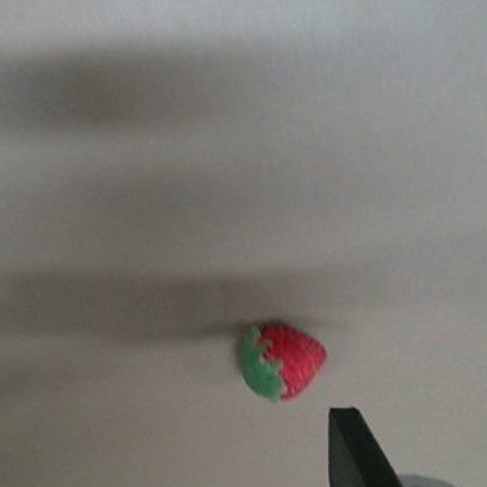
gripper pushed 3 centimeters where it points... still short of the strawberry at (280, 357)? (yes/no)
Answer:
yes
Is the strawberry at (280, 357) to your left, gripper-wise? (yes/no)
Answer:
no
